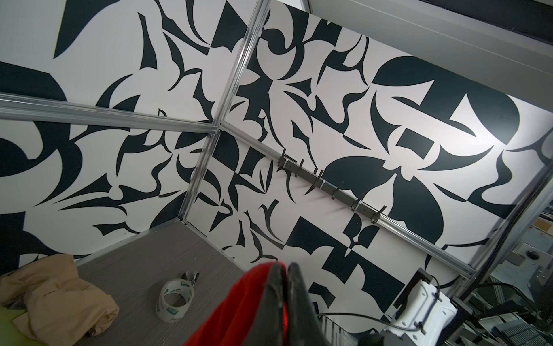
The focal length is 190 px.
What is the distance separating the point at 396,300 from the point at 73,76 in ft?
3.465

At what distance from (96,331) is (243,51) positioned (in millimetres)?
859

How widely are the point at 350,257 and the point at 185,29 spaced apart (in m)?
0.869

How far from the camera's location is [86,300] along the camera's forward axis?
428 mm

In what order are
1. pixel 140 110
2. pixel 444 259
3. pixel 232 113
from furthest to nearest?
pixel 232 113
pixel 444 259
pixel 140 110

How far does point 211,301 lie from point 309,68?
2.661 feet

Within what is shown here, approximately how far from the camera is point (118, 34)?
406mm

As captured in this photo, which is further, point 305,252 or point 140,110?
point 305,252

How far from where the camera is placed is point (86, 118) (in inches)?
15.79

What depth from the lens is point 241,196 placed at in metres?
0.833

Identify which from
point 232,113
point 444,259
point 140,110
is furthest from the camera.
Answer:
point 232,113

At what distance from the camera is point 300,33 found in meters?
0.710

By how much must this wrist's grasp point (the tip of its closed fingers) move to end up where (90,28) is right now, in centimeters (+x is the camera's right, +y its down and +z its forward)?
(-36.8, -29.2, 27.1)

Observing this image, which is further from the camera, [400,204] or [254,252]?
[254,252]

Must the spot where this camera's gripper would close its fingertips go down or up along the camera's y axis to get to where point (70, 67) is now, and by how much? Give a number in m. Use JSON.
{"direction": "up", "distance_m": 0.225}

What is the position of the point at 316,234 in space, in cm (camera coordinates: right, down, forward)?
(12.8, 25.3, 75.2)

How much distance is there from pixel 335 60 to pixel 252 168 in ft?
1.613

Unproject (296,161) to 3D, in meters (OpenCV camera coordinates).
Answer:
(0.050, -0.014, 0.751)

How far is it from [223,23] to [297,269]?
74.6 cm

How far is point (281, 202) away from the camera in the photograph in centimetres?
78.2

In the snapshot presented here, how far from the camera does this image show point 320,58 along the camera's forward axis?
0.696 meters

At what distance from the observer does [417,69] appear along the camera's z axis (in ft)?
2.025

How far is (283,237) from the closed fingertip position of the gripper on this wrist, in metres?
0.734

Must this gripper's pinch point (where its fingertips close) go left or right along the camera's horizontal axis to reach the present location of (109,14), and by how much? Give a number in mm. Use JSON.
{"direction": "left", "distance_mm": 344}

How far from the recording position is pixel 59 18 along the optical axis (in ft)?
1.077

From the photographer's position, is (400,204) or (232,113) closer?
(400,204)

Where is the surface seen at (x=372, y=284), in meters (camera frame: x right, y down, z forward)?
(0.325, 0.409, 0.708)
